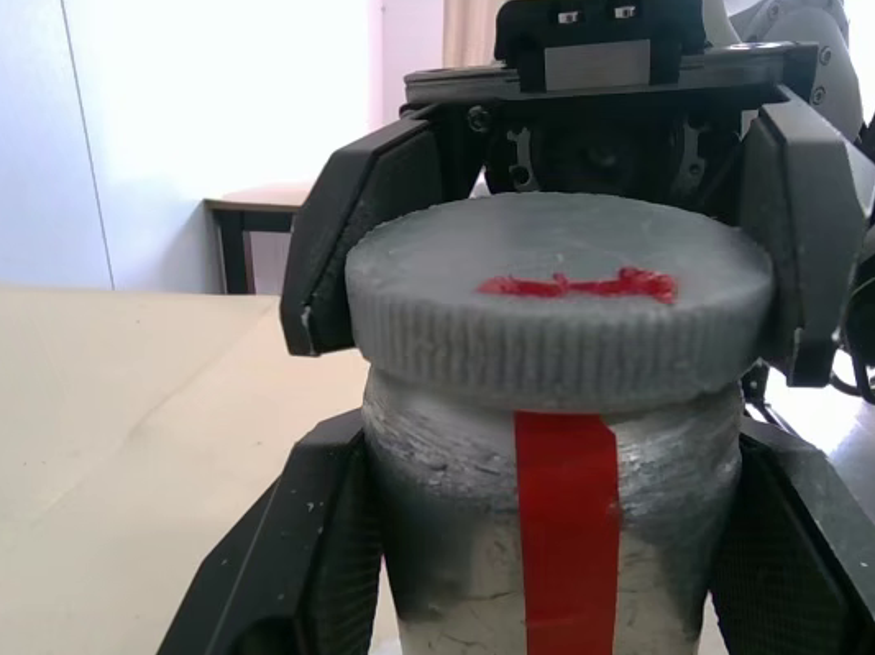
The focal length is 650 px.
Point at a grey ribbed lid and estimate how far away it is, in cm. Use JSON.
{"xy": [580, 353], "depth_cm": 5.9}
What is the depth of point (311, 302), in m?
0.08
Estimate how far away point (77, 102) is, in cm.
83.7
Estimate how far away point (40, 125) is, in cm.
79.2
